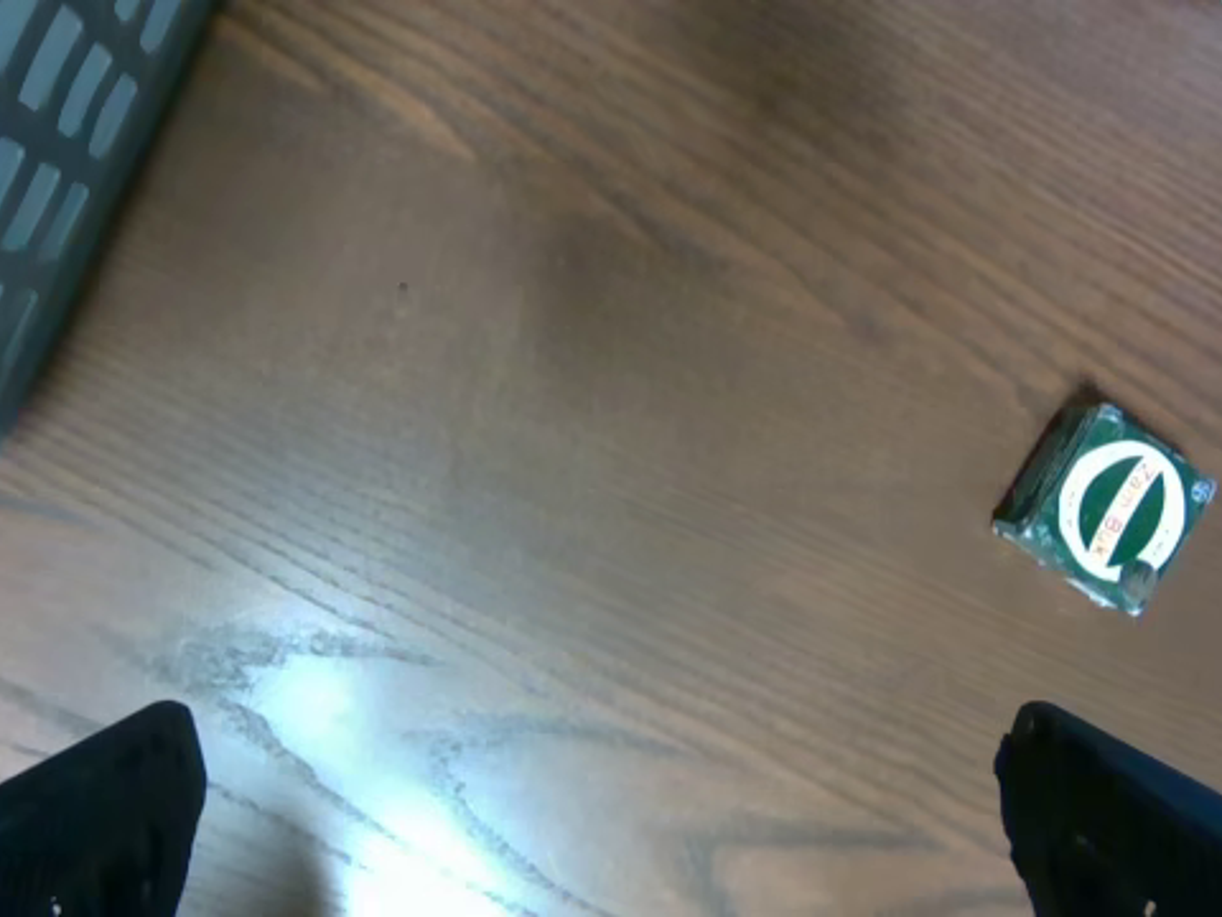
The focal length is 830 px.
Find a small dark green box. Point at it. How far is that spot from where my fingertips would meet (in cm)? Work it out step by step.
Where the fingertips would meet: at (584, 754), depth ≈ 9.5 cm
Small dark green box: at (1106, 505), depth ≈ 32.6 cm
Ahead = object depth − fingertip depth = 32.6 − 9.5 = 23.1 cm
Right of the fingertips ≈ 20.5 cm
Down from the fingertips ≈ -1.6 cm
Distance = √(ahead² + right² + down²) = √(23.1² + 20.5² + (-1.6)²) = 30.9 cm
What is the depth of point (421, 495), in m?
0.318
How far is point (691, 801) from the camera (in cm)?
33.7
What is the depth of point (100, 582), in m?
0.305
